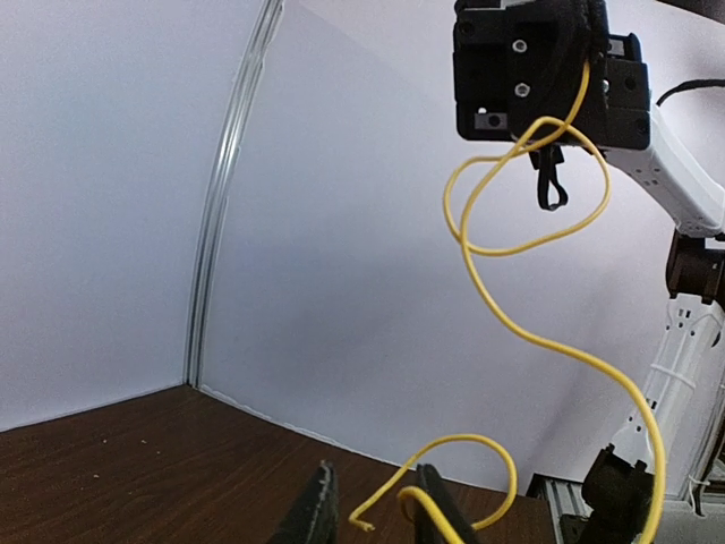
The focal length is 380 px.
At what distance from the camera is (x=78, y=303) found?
474mm

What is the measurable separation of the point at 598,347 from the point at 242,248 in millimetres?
671

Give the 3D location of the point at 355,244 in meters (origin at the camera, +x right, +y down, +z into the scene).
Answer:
(-0.030, -0.068, 0.651)

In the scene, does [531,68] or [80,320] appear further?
[80,320]

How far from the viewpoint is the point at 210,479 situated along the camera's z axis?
1.361 feet

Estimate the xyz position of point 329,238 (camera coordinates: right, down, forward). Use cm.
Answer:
(-7.6, -8.0, 66.6)

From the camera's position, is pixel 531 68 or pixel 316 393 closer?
pixel 531 68

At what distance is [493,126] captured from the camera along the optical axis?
17.2cm

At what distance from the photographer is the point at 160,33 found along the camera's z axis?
491 mm

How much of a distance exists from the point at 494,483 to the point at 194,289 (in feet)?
2.247

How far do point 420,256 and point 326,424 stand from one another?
346 mm

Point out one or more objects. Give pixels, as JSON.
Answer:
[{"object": "yellow cable", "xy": [515, 329]}]

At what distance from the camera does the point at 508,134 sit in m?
0.171

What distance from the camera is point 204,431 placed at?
537mm

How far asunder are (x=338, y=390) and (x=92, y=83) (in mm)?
655

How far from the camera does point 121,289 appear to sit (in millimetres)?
558

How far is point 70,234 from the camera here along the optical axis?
44.4cm

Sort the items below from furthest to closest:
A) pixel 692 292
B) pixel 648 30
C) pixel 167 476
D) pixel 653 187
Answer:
pixel 648 30 → pixel 167 476 → pixel 692 292 → pixel 653 187
